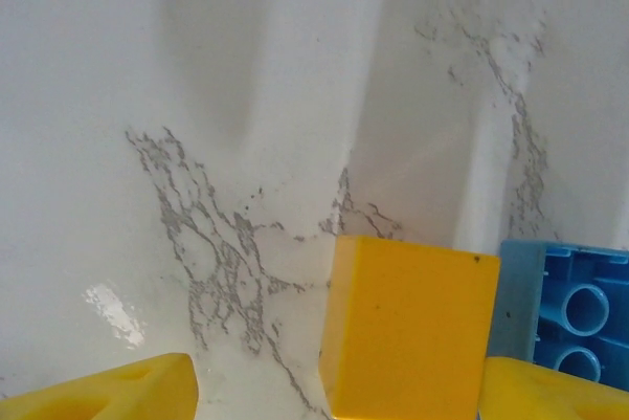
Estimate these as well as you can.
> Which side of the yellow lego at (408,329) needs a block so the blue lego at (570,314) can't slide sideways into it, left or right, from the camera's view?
Right
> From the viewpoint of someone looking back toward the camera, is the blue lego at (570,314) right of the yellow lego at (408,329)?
No
